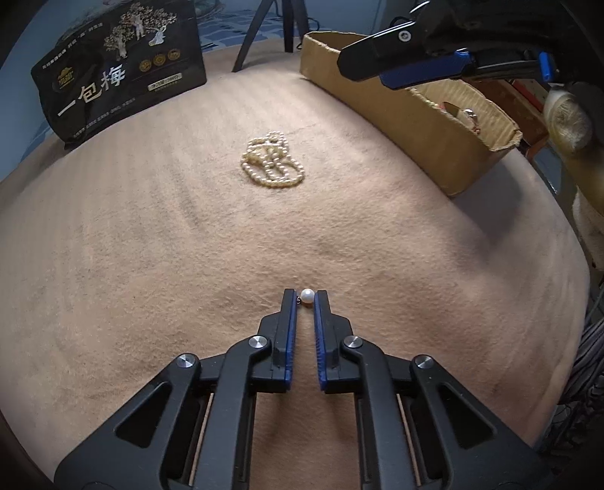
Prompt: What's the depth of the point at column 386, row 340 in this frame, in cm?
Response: 11.8 cm

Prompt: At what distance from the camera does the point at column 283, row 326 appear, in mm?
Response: 88 mm

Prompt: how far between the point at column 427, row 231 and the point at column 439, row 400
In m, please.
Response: 0.134 m

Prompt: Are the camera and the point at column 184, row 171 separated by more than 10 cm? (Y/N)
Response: Y

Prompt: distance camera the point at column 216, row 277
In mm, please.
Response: 129 mm

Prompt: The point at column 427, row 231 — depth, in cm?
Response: 15.5 cm

